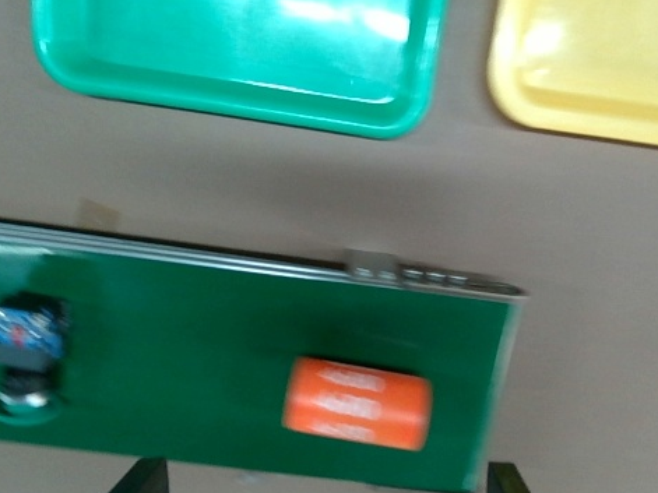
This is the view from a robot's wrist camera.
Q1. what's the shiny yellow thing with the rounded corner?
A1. a plastic tray

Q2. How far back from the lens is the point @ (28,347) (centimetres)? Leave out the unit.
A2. 34.4

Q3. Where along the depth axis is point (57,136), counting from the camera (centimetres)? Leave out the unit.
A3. 40.1

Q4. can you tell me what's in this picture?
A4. a top-down view of a green board with a metal edge holding an orange cylinder with white lettering and a small dark and blue object, with a green tray and a yellow tray nearby on a greyish surface.

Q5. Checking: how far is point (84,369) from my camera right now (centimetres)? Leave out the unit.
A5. 36.7

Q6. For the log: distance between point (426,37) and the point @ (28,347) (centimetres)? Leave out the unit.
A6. 31.6

